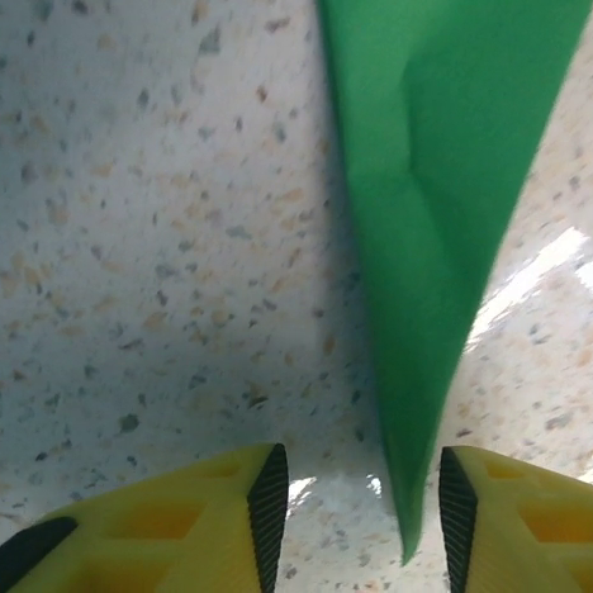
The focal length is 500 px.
Question: Could you tell me the side and height adjustment to line the gripper up with the green paper at <447, 72>? Reply in plain English.
Answer: Move 15 mm to the right and 67 mm up.

Question: find the forward offset of the green paper at <447, 72> from the fingertips along the approach axis
Reply in plain English.
Answer: 32 mm more.

